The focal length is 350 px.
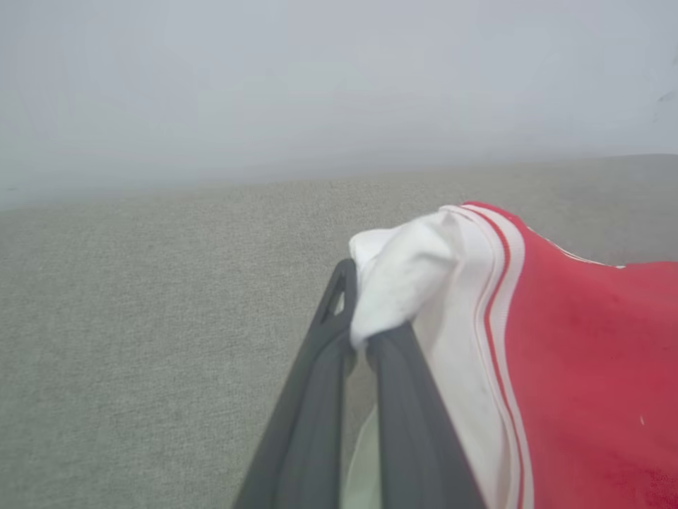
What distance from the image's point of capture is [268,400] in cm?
21.6

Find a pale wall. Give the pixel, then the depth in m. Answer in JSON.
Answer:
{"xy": [350, 83], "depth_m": 0.468}

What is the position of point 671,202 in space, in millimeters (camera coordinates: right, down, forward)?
(396, -61, 361)

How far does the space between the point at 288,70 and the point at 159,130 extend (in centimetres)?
19.1

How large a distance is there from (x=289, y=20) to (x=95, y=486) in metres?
0.455

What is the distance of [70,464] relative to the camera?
19.7cm

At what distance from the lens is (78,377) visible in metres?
0.229

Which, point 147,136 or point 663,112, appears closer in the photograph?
point 147,136

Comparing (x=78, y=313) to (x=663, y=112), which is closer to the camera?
(x=78, y=313)

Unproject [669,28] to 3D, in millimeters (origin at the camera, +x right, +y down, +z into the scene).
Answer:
(525, -361, 463)

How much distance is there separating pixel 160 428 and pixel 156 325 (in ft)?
0.235

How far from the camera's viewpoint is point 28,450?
202mm

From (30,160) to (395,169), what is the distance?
0.515 m

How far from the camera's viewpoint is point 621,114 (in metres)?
0.574

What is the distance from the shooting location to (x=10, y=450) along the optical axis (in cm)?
20.2

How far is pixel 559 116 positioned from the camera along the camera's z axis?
1.827ft

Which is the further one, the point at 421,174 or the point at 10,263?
the point at 421,174

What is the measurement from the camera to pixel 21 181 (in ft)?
1.647
